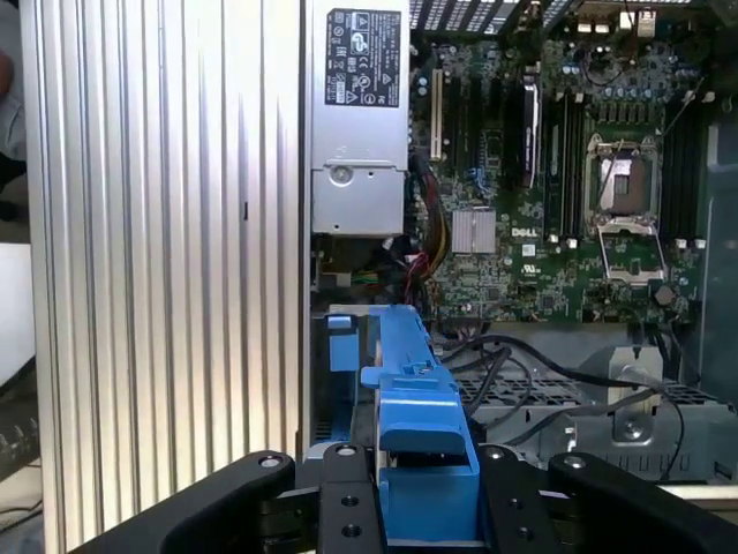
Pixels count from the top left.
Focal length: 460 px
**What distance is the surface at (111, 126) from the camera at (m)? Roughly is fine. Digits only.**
0.46

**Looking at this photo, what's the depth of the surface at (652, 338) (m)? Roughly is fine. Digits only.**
0.50

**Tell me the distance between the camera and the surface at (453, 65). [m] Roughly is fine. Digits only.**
0.46

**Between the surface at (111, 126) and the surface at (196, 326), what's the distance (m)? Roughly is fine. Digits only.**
0.22

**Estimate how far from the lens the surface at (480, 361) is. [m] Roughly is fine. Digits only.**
0.49

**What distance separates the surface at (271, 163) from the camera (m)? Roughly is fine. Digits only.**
0.47

